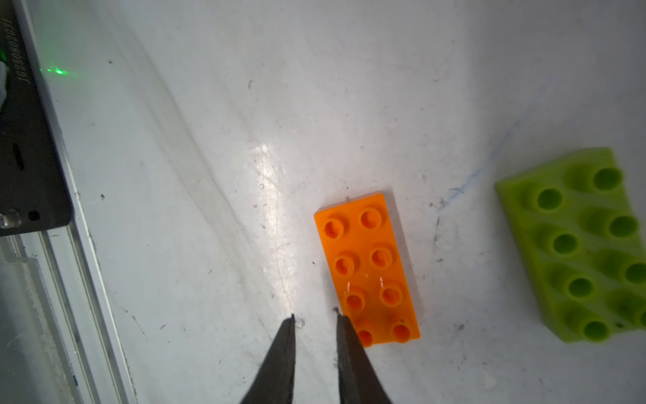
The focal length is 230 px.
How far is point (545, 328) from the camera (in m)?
0.10
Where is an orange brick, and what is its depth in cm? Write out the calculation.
Pixel: (355, 226)
Endpoints: (347, 202), (386, 342)
Apparent size = sqrt((386 - 347)^2 + (342 - 202)^2) = 145 px
Real size: about 6.2 cm
Distance from the camera = focal length * real size / apparent size = 230 * 6.2 / 145 = 9.8 cm
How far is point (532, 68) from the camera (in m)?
0.09
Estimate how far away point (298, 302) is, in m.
0.12
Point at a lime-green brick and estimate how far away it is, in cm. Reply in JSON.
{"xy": [575, 226], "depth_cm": 8.1}
